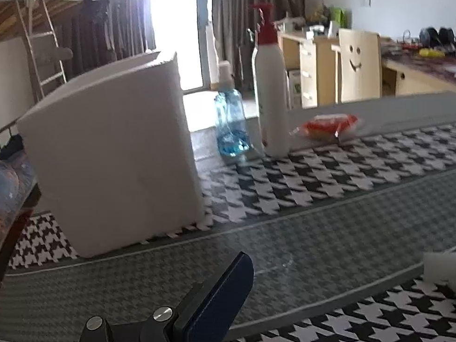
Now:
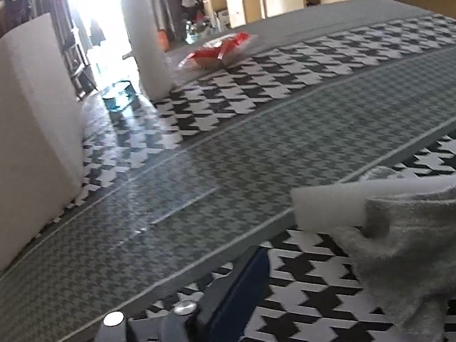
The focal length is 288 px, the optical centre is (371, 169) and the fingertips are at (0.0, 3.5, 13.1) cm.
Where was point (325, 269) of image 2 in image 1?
[440, 306]
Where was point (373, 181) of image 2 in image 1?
out of view
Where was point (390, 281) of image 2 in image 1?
out of view
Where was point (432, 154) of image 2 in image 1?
out of view
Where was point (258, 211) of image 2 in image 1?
[390, 265]
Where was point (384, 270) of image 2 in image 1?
out of view
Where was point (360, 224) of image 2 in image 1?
out of view
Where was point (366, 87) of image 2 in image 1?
out of view
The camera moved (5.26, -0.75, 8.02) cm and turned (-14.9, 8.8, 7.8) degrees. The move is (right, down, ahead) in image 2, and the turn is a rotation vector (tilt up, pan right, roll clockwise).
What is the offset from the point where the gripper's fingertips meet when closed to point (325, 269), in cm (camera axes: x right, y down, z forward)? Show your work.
Match in image 1: (440, 306)
Lens distortion: too large to triangulate
Depth ≈ 13.6 cm
Right of the camera ≈ -2.3 cm
Down from the camera ≈ 5.0 cm
From the fingertips = (right, down, depth) − fingertips = (-2.3, 5.0, 13.6) − (0.0, 3.5, 13.1) = (-2.3, 1.5, 0.5) cm
Between the fingers? maybe
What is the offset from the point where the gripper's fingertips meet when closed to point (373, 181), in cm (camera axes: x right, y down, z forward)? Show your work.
Match in image 1: out of view, so can't triangulate
Depth ≈ 14.0 cm
Right of the camera = (x − centre x) × depth ÷ focal length = (373 − 371) × 14.0 ÷ 288 = 0.1 cm
Down from the camera = (y − centre y) × depth ÷ focal length = (181 − 169) × 14.0 ÷ 288 = 0.6 cm
From the fingertips = (right, down, depth) − fingertips = (0.1, 0.6, 14.0) − (0.0, 3.5, 13.1) = (0.1, -2.9, 0.9) cm
Between the fingers? no
